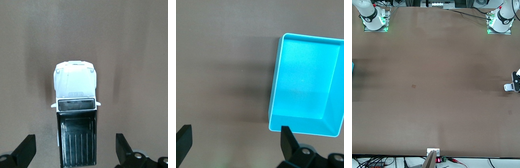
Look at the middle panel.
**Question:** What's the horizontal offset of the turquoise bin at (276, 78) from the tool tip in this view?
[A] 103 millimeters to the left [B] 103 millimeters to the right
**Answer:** [B] 103 millimeters to the right

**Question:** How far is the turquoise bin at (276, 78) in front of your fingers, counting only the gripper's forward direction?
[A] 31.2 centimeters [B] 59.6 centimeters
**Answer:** [A] 31.2 centimeters

